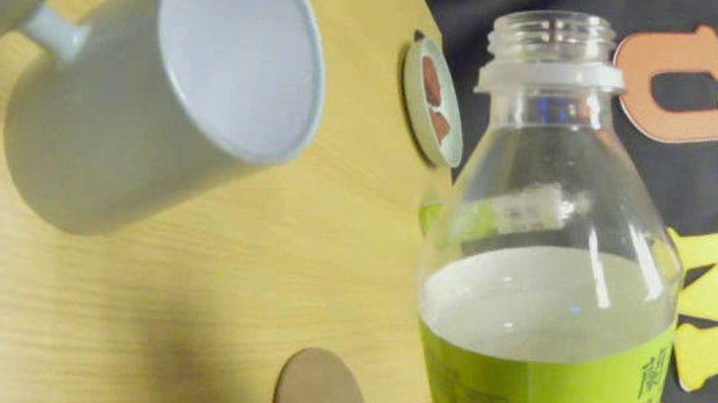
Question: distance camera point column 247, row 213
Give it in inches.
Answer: Looks like 12 in.

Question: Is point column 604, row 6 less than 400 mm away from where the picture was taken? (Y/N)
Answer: N

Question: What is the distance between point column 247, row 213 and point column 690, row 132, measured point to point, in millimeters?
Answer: It comes to 787 mm.

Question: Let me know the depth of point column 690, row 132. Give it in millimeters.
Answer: Looks like 645 mm.

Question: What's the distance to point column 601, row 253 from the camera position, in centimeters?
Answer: It's about 7 cm away.

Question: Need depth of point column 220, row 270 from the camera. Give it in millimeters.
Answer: Roughly 269 mm from the viewpoint.

